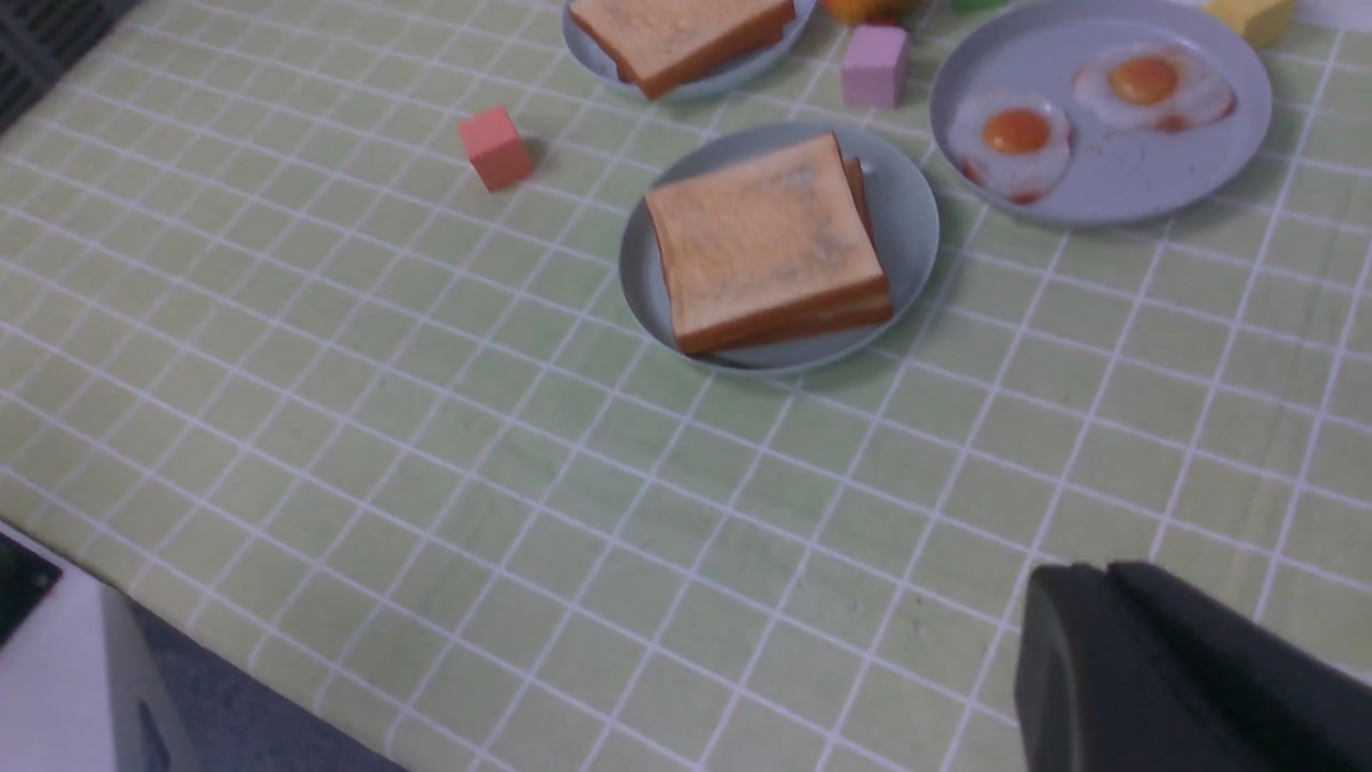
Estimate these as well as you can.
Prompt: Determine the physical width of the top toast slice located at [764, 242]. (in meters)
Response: About 0.116 m, judging by the image.

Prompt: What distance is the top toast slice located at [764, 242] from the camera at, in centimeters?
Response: Somewhere near 54.7 cm.

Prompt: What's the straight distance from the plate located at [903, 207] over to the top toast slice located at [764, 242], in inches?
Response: approx 4.2 in

